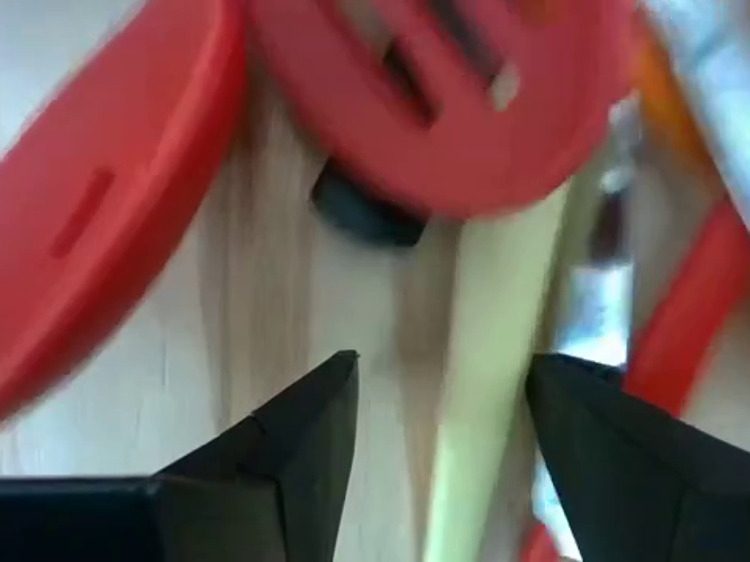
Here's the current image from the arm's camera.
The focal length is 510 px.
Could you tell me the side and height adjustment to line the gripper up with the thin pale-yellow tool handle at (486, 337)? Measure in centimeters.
0.8 centimeters right, 1.0 centimeters up.
